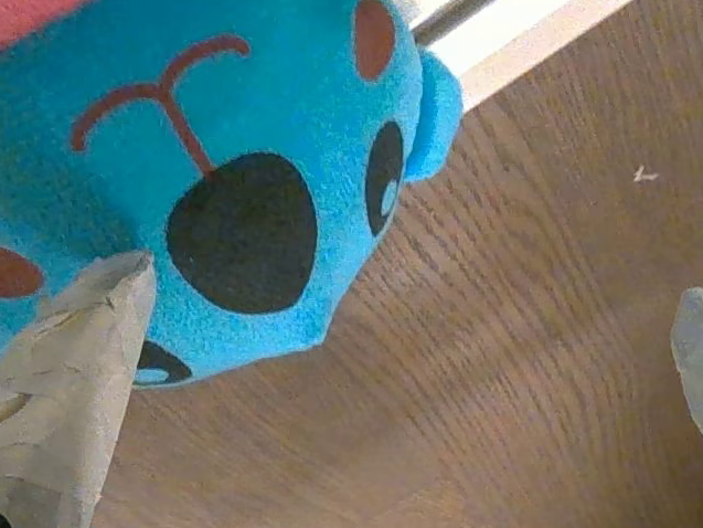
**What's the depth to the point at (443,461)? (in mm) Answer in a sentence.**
The point at (443,461) appears at a camera distance of 477 mm.

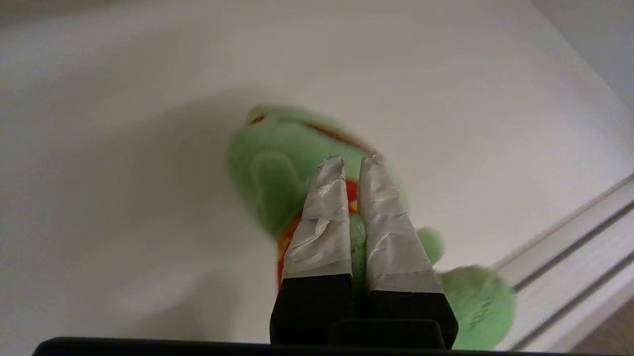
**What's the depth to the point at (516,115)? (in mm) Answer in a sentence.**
The point at (516,115) appears at a camera distance of 391 mm.

